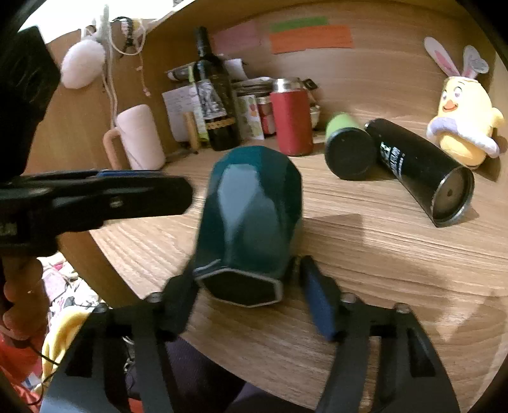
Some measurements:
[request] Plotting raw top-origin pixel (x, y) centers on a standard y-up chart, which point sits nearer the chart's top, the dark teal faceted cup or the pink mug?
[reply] the dark teal faceted cup
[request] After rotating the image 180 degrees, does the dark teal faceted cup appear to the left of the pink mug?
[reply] yes
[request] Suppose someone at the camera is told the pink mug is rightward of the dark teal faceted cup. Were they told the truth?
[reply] no
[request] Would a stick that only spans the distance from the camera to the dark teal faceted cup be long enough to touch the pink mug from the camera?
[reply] no
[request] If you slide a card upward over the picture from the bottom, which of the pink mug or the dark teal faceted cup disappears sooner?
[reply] the dark teal faceted cup
